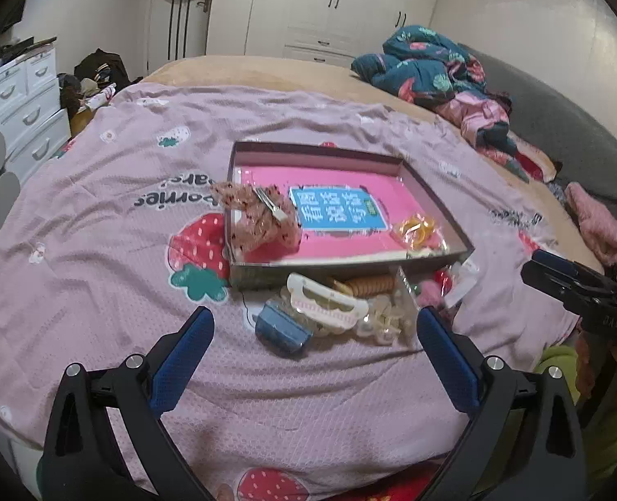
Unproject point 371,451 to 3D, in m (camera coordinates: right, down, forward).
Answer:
(0.048, 0.158, 0.145)

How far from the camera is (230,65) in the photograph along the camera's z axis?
0.939 m

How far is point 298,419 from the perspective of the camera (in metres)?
0.159

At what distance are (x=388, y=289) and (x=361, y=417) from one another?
0.137m

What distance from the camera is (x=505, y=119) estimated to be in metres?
0.700

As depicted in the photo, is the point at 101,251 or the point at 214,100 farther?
the point at 214,100

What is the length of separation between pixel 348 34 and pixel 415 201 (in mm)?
2667

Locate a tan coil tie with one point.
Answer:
(371, 285)

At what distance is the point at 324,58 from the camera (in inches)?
82.59

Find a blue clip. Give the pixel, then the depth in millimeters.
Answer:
[281, 328], 185 millimeters

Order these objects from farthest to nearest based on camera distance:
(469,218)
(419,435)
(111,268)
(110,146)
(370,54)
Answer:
(370,54), (469,218), (110,146), (111,268), (419,435)

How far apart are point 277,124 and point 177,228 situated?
0.985ft

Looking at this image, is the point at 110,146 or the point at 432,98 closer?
the point at 110,146

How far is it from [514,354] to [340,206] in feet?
1.041

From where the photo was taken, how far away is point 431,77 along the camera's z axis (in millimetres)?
931

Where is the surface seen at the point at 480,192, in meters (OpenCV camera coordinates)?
(0.396, -0.131, 0.470)

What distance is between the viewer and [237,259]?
0.224m

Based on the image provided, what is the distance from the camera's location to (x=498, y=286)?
290 millimetres

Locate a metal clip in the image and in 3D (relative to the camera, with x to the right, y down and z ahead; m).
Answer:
[279,213], at (-0.028, -0.035, 0.241)

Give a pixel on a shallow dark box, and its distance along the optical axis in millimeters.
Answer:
[436,204], 358 millimeters

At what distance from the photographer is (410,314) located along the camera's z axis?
0.213 m
